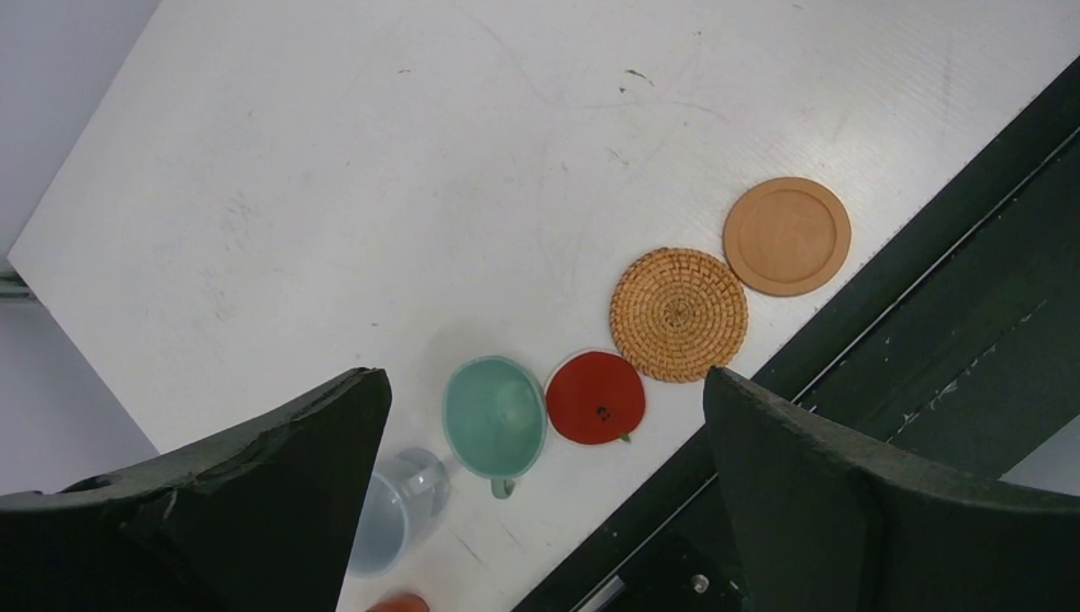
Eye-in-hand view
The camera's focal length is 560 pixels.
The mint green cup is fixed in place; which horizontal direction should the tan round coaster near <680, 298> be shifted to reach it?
left
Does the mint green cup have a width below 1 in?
no
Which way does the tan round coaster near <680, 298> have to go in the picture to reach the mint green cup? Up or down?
down
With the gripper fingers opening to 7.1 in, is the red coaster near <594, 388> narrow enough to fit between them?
yes
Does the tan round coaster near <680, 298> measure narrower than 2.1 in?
no
